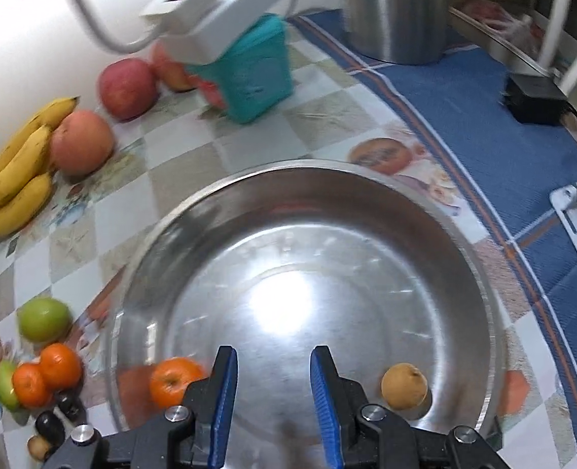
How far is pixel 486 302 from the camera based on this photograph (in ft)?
0.465

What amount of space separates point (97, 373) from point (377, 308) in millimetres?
212

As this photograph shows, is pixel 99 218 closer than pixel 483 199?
No

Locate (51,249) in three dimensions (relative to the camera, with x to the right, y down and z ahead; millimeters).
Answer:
(-239, 7, 249)

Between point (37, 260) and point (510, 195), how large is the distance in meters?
0.445

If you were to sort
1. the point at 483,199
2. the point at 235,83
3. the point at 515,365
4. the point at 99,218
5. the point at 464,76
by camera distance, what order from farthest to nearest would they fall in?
1. the point at 464,76
2. the point at 99,218
3. the point at 235,83
4. the point at 483,199
5. the point at 515,365

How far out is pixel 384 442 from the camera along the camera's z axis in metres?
0.059

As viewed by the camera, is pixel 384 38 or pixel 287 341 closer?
pixel 287 341

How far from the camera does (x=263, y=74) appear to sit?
241 millimetres

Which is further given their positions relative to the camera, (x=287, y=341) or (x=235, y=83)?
(x=235, y=83)

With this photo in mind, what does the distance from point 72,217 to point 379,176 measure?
28.5 cm

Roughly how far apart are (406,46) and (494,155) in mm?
152

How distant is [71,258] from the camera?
24.0cm

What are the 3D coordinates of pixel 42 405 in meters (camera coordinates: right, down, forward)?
(-0.202, 0.133, 0.165)

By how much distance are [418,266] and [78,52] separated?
0.447 meters

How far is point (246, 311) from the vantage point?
19.5 centimetres

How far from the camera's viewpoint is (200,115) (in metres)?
0.292

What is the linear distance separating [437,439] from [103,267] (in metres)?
0.259

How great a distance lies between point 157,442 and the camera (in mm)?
55

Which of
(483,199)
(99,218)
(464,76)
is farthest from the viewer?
(464,76)

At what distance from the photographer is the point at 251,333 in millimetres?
188

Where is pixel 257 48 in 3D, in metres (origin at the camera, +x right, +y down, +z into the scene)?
(-0.022, -0.149, 0.215)

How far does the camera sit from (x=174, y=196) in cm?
24.6
